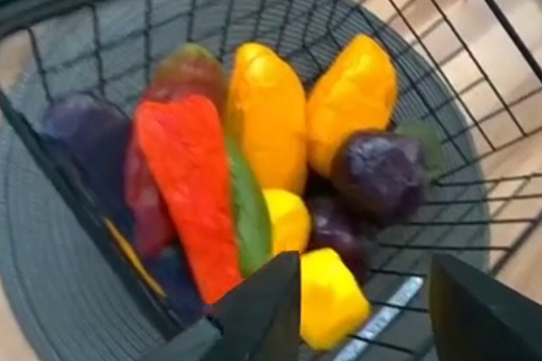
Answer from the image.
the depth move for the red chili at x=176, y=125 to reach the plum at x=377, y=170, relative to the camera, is farther
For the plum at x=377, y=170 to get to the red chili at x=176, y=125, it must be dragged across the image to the left.
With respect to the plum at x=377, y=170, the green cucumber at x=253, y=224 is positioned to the left in the frame.
